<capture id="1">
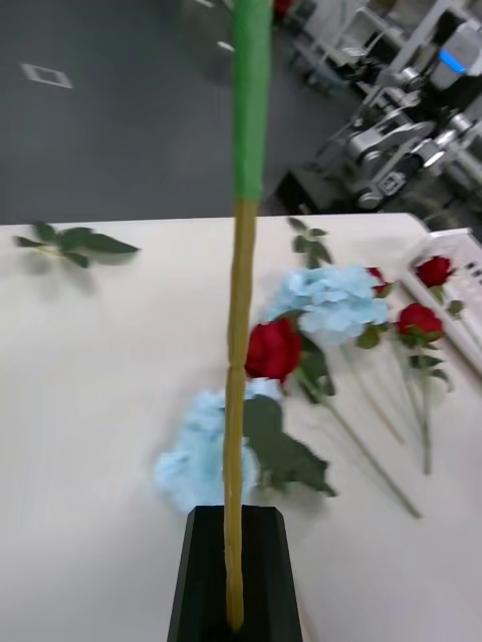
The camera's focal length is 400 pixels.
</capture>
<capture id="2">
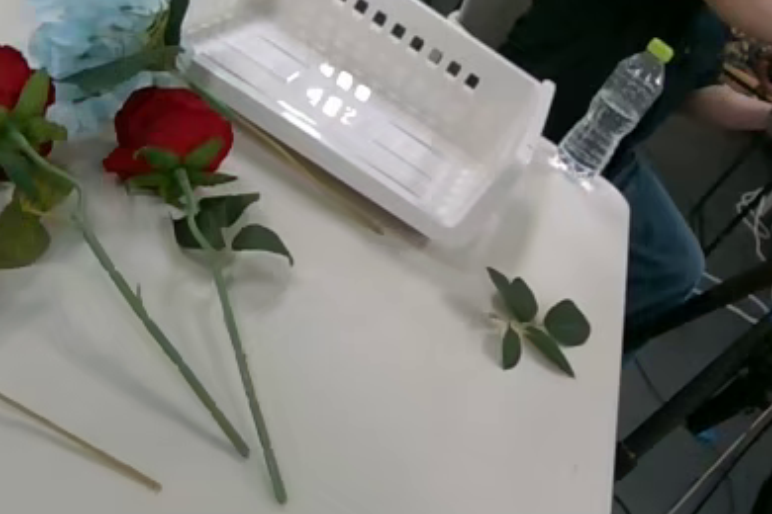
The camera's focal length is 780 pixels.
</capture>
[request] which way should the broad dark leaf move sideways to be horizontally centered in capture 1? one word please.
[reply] Right.
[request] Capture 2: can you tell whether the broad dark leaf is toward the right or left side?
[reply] Right.
